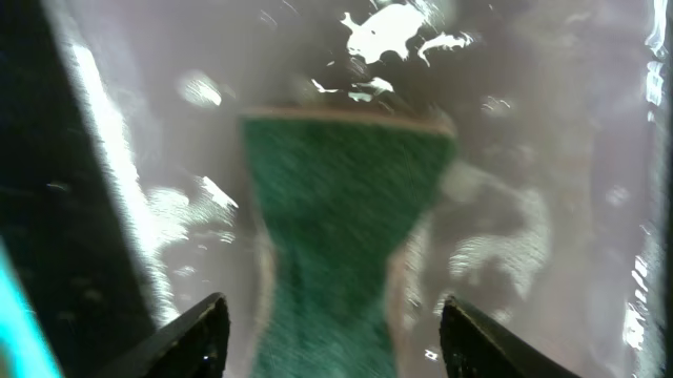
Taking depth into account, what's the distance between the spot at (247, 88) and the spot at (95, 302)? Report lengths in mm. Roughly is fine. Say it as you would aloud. Eighty millimetres
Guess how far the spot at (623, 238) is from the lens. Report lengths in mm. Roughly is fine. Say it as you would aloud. One hundred eleven millimetres
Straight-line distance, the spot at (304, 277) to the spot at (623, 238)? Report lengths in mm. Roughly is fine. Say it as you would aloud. One hundred five millimetres
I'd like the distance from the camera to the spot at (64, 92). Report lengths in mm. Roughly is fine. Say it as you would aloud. One hundred one millimetres
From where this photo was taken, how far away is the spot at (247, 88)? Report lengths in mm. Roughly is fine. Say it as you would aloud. One hundred five millimetres
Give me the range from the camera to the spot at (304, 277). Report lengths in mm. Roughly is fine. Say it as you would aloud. One hundred eight millimetres
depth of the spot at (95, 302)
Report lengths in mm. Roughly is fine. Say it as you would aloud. One hundred two millimetres
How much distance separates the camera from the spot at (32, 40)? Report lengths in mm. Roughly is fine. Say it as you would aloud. Ninety-four millimetres
